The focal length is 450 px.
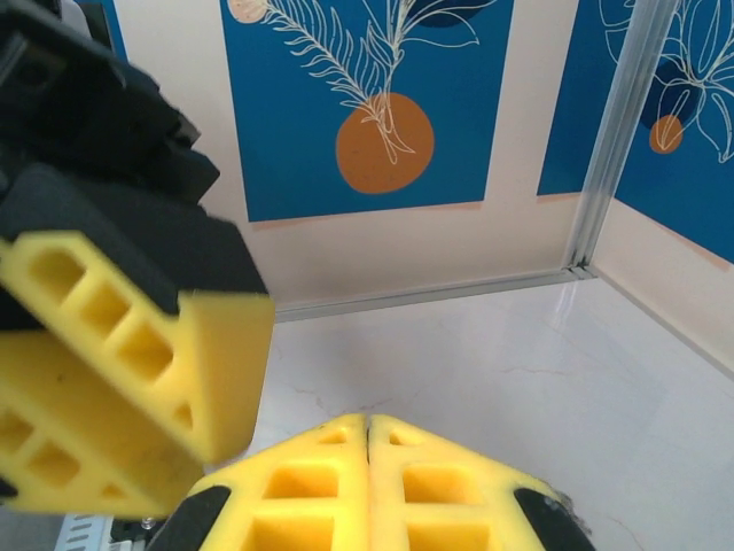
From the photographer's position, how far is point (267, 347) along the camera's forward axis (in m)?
0.110

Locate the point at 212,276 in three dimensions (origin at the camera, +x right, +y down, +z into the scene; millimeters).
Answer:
(-33, 0, 97)

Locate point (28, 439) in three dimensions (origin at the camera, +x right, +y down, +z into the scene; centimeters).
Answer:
(-7.5, 3.6, 9.9)

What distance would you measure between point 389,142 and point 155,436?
0.654 metres

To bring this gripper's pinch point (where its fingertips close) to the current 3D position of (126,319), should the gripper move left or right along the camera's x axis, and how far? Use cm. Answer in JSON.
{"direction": "left", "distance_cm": 4.8}

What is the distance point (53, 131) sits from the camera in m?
0.101

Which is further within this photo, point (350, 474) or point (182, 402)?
point (182, 402)

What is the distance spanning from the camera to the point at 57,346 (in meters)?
0.113

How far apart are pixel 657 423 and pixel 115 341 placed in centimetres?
65.0

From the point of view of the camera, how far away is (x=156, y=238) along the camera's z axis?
0.091 meters

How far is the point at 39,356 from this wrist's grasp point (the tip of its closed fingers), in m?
0.081

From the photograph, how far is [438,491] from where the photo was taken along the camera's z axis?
72 mm

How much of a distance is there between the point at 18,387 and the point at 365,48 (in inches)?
25.17

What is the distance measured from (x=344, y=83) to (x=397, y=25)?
0.347 ft

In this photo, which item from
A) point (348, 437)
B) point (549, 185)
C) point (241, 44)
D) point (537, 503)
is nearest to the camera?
point (537, 503)

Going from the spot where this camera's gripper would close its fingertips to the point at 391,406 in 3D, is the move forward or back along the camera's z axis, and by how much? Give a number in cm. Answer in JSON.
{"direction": "forward", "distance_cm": 47.9}

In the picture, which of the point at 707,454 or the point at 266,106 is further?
the point at 266,106

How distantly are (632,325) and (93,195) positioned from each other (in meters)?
0.807

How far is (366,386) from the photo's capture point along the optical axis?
601 mm

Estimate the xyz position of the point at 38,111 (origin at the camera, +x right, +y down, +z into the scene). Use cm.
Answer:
(-7.1, -3.6, 9.8)

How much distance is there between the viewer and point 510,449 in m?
0.521

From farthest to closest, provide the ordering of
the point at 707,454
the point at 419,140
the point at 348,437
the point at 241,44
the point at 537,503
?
the point at 419,140 > the point at 241,44 > the point at 707,454 > the point at 348,437 > the point at 537,503

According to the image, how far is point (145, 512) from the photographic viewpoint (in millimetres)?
102

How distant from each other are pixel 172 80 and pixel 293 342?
395 millimetres

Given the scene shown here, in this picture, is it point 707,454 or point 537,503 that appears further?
point 707,454

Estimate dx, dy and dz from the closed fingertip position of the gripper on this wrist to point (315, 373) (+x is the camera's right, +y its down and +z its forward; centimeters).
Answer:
(-6.8, 10.1, 52.6)

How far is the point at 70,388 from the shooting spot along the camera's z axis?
0.106 meters
